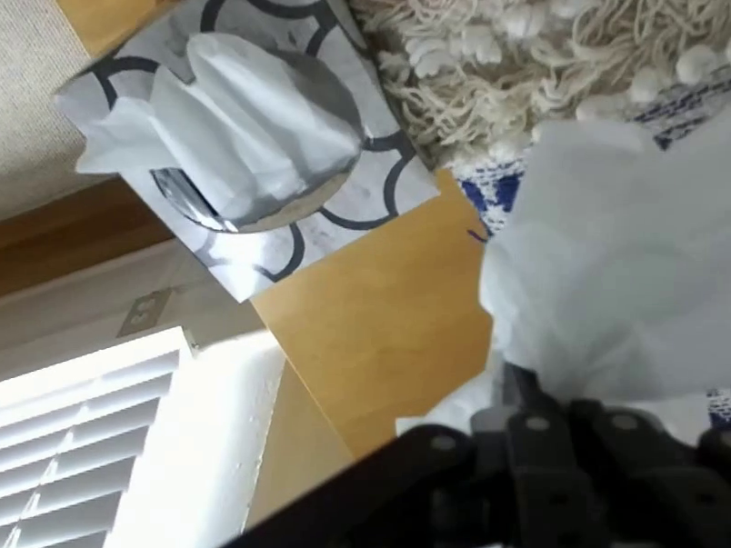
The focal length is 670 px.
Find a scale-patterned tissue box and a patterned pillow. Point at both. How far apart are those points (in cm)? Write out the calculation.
Scale-patterned tissue box: pixel (366, 185), depth ≈ 28.0 cm
Patterned pillow: pixel (548, 54), depth ≈ 25.8 cm
Gap across the image ≈ 8.5 cm
Depth gap = 28.0 − 25.8 = 2.2 cm
Total distance = √(gap across the image² + depth gap²) = √(8.5² + 2.2²) = 8.8 cm
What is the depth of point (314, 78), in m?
0.252
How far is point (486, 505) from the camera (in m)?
0.123
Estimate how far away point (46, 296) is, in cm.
125.1
